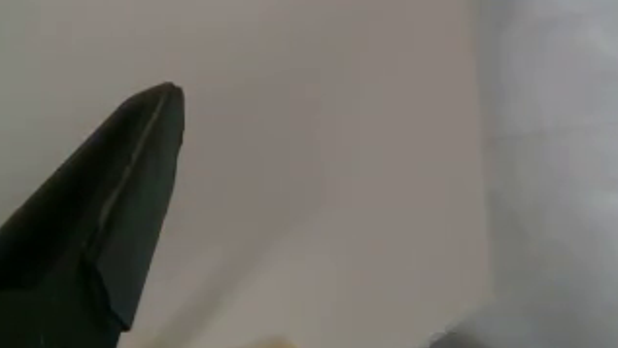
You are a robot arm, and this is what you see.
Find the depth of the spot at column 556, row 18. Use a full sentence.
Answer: The spot at column 556, row 18 has a depth from the camera of 70.3cm.
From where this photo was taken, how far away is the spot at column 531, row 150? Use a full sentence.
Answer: Measured from the camera, the spot at column 531, row 150 is 70.3cm away.
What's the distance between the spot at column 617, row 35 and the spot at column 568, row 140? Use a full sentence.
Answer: Between the spot at column 617, row 35 and the spot at column 568, row 140, the distance is 13.1cm.
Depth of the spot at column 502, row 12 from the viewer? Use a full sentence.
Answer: The photo places the spot at column 502, row 12 at a depth of 73.3cm.
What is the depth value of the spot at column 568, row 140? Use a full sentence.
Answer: By my estimate, the spot at column 568, row 140 is 68.8cm from the camera.
